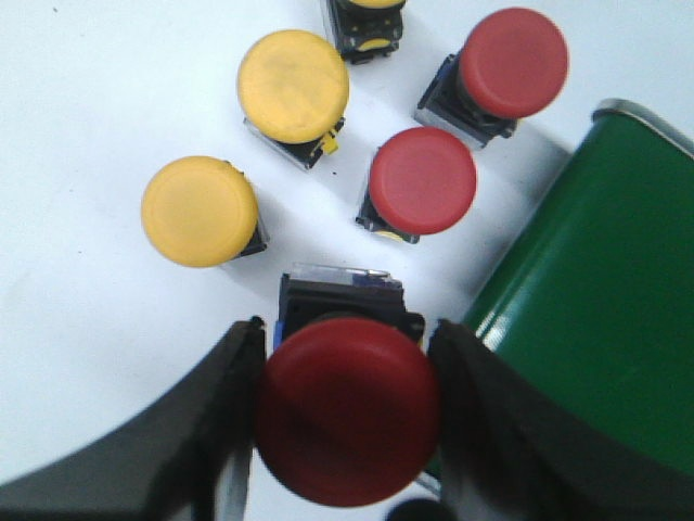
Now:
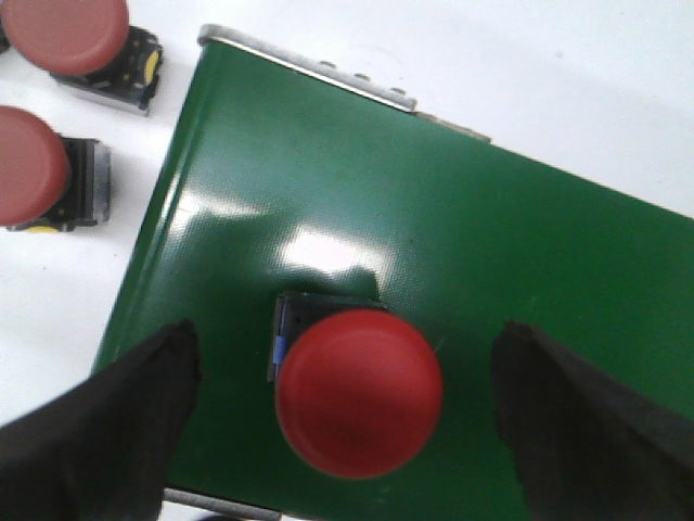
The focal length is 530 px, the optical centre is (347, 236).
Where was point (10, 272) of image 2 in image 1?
[316, 257]
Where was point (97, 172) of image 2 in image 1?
hidden
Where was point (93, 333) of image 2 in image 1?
hidden
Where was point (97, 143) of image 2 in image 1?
hidden
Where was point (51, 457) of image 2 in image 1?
on the gripper
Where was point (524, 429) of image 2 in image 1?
on the gripper
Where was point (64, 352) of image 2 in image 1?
hidden
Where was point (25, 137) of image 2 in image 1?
[456, 160]
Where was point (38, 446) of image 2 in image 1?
on the gripper
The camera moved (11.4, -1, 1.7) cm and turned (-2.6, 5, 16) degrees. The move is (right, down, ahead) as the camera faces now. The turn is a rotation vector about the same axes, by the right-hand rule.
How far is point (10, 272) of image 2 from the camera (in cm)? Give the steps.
Match in image 1: (316, 257)
Lens distortion: small
With the camera's turn undone = (316, 257) rotated by (2.6, -5, -16) degrees = (274, 248)
Parallax in x = 274 - 10 = 264 px
Pixels from centre = 274 - 347 = -73 px
Depth = (focal length × move right - pixels from centre × move ahead) / parallax = (530 × 11.4 - (-73) × 1.7) / 264 = (6042 - (-124.1)) / 264 = 6166.1 / 264 = 23.4 cm
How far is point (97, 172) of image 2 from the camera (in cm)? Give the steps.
Match in image 1: hidden, so can't triangulate
Estimated depth ≈ 22.4 cm
